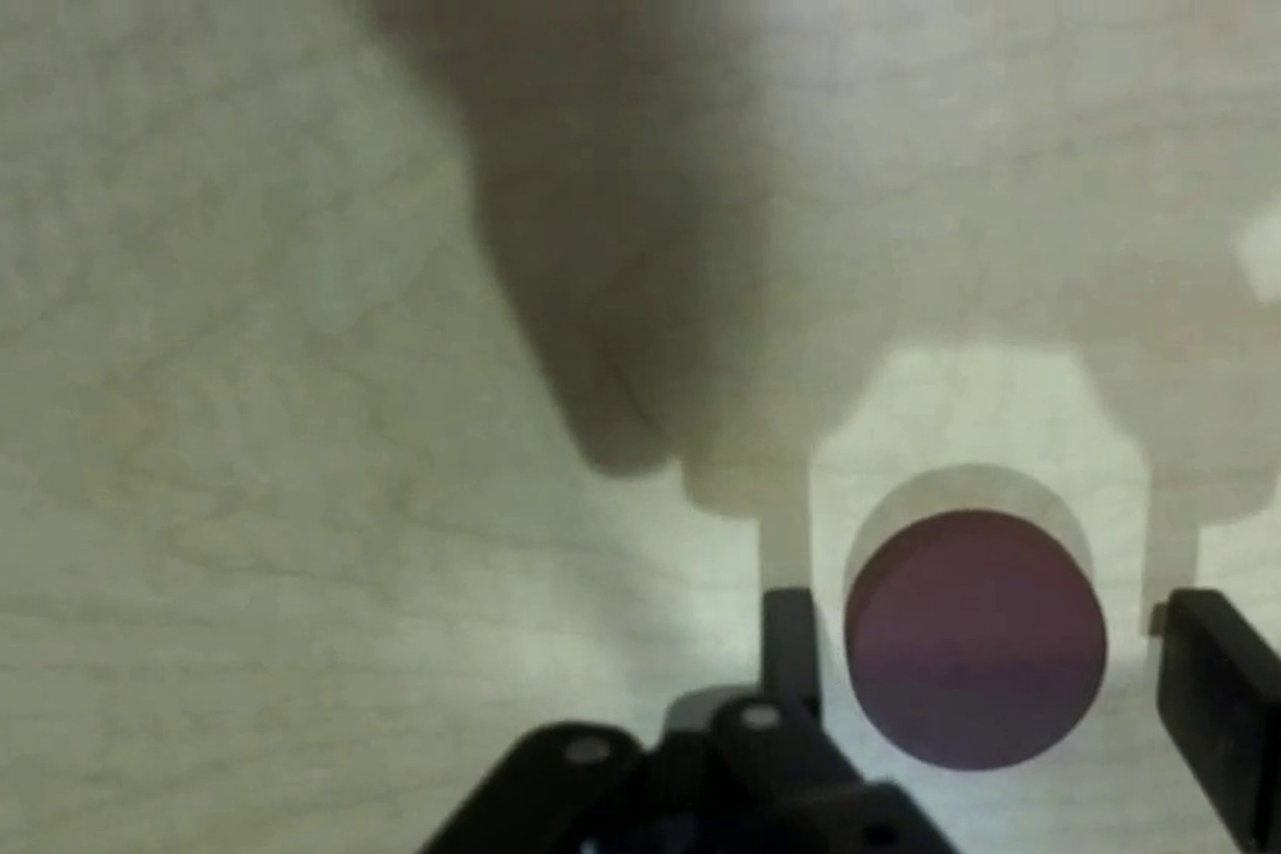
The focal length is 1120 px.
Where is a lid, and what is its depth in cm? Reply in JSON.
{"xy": [973, 638], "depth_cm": 16.3}
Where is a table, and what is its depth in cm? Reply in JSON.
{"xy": [269, 685], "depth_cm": 18.2}
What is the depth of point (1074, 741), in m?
0.19
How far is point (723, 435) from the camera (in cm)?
17.1
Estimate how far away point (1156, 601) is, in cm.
17.9
